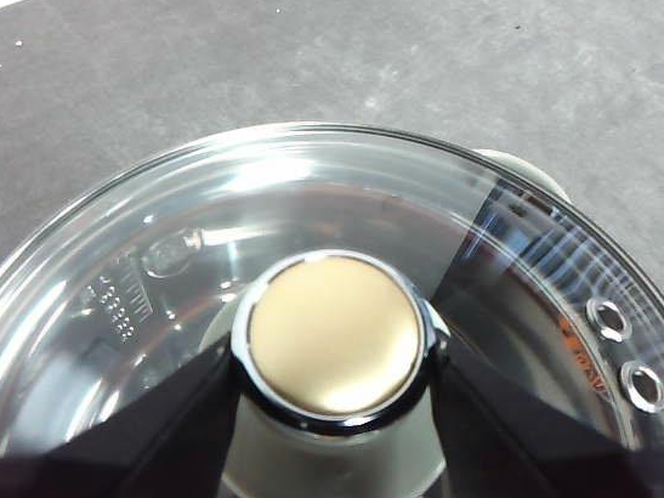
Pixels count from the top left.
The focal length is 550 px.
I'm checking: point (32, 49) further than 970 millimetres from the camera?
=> No.
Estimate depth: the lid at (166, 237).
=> 208 millimetres.
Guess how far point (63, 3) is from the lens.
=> 480 millimetres.
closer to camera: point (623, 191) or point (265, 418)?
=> Point (265, 418).
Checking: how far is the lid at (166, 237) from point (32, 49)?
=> 336 millimetres.
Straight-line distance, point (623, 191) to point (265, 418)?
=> 388 millimetres.
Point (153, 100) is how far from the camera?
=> 424 millimetres.
